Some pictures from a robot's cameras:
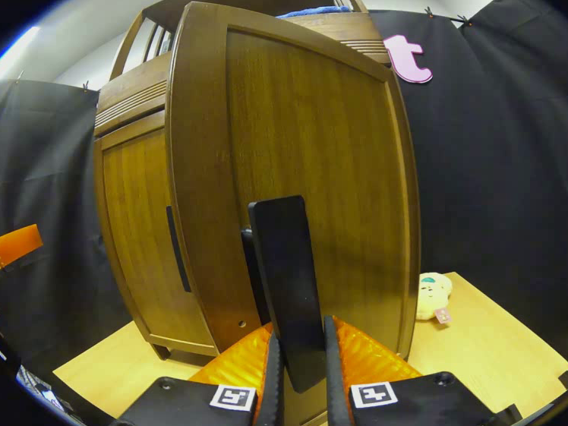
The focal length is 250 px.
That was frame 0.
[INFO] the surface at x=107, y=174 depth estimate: 16 inches
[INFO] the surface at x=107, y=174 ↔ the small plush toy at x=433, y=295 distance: 33 inches
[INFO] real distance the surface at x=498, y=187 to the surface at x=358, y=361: 41 inches
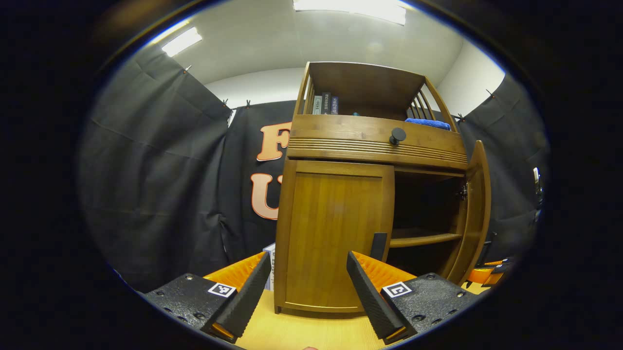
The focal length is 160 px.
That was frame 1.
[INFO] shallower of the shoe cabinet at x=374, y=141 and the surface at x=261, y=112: the shoe cabinet at x=374, y=141
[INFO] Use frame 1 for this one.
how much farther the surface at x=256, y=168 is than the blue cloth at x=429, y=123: 23 inches
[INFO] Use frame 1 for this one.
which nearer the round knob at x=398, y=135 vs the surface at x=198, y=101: the round knob at x=398, y=135
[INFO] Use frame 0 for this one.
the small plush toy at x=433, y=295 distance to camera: 20 inches
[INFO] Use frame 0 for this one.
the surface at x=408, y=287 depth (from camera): 12 inches
